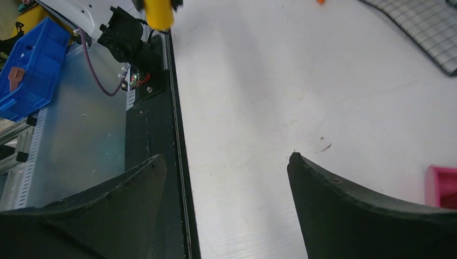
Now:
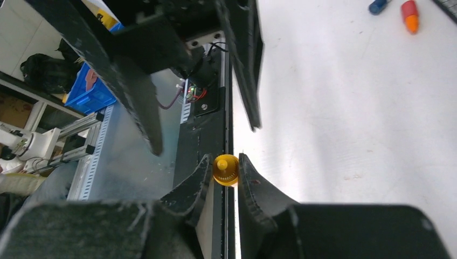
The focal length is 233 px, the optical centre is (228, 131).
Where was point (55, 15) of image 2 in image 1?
moved
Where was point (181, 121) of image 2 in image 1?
[127, 108]
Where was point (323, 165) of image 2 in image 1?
[264, 119]
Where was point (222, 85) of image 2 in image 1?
[165, 68]
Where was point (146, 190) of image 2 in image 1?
[95, 182]
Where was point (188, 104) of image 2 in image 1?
[133, 91]
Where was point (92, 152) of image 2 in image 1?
[25, 159]
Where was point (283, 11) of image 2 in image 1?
out of view
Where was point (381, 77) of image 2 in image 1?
[302, 40]
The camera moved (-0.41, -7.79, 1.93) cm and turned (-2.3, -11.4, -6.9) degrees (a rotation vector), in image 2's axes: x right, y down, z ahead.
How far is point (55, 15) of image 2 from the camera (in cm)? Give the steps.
Same point in image 1: it moved, so can't triangulate
Estimated depth ≈ 12.7 cm
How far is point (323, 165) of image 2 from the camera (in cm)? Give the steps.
Same point in image 1: (264, 119)
Lens distortion: small
With the camera's turn undone = (264, 119) rotated by (2.3, 11.4, 6.9) degrees = (316, 116)
Disparity in y = 116 − 165 = -49 px
Pixels from centre = 116 − 131 = -15 px
Depth = (focal length × move down − pixels from centre × move ahead) / disparity = (233 × (-7.79) − (-15) × 1.93) / (-49) = (-1815.07 − (-28.95)) / (-49) = -1786.12 / (-49) = 36.5 cm
